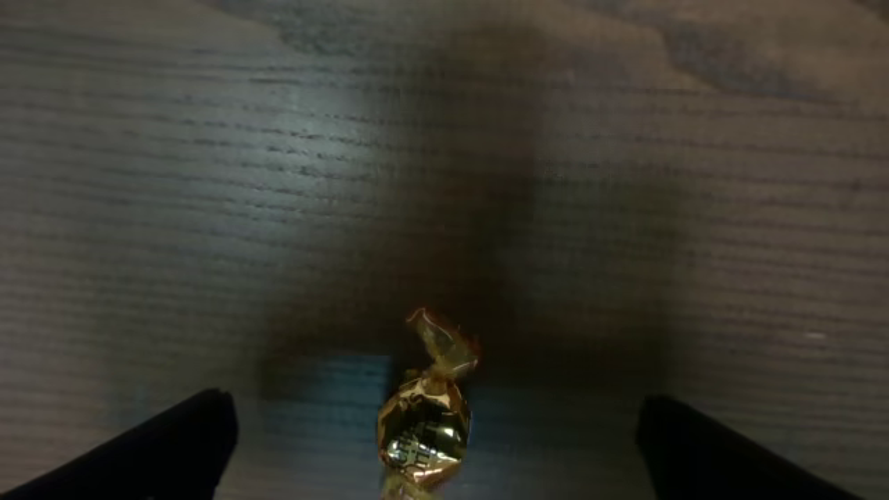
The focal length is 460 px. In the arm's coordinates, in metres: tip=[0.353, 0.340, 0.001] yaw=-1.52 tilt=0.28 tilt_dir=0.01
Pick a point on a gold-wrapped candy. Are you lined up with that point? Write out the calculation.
Gold-wrapped candy: at (424, 415)
Going straight down, the gripper lands at: (443, 394)
Offset right in the picture ≈ -0.003 m
Offset up in the picture ≈ -0.004 m
Picture right, in the arm's axes = (cos(yaw), sin(yaw)) = (cos(-1.52), sin(-1.52)) = (0.051, -0.999)
Picture up, in the arm's axes = (-sin(yaw), cos(yaw)) = (0.999, 0.051)
Move = offset right × picture right + offset up × picture up = -0.003 × (0.051, -0.999) + (-0.004) × (0.999, 0.051) = (-0.004, 0.003) m
New position = tip + move = (0.353, 0.340) + (-0.004, 0.003) = (0.349, 0.343) m
Distance to move = √((-0.004)² + 0.003²) = 0.005 m
Lined up (within 0.02 m)? 0.005 < 0.02, so yes
